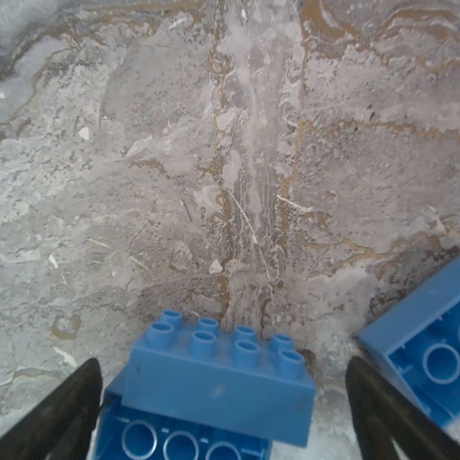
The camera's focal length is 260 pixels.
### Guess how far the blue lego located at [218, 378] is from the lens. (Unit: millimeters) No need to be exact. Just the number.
89

